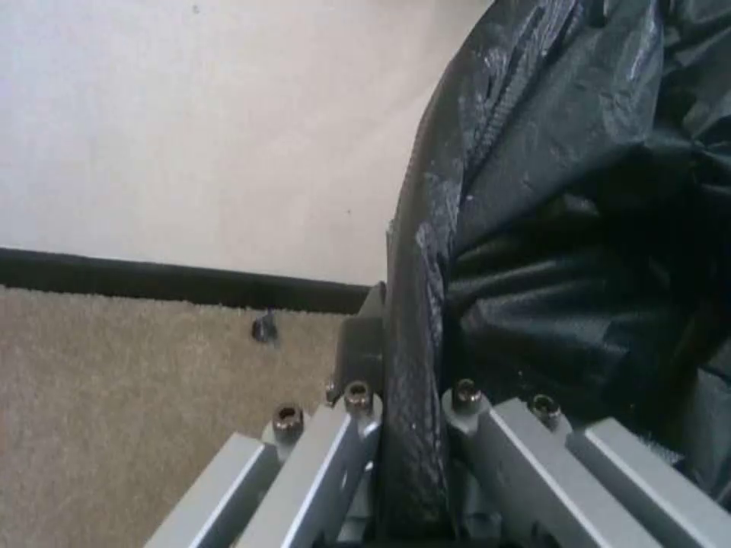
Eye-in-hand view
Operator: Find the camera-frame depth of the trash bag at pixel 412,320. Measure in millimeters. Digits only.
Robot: 99
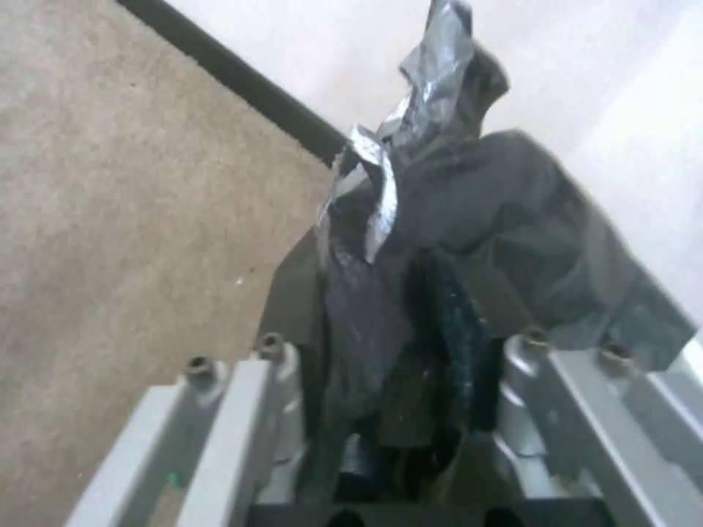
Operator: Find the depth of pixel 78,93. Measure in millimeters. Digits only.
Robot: 547
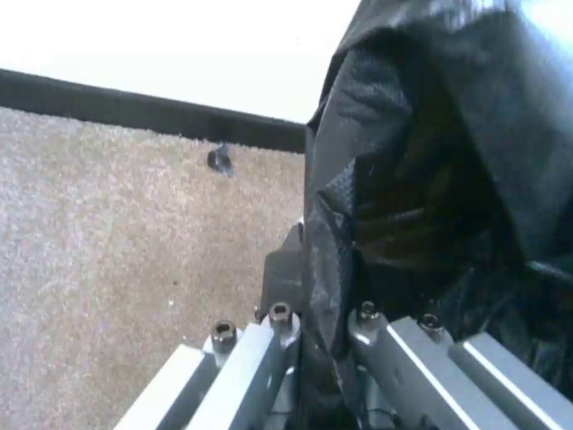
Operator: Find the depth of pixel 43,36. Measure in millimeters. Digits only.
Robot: 390
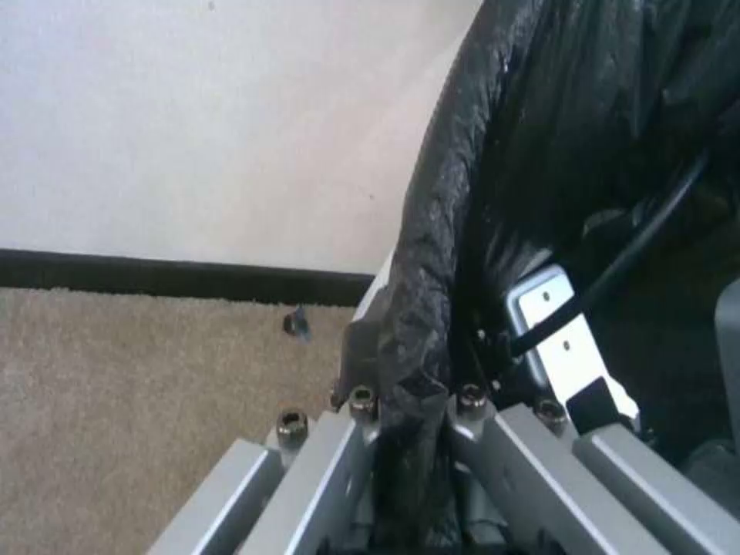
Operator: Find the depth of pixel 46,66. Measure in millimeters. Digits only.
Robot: 390
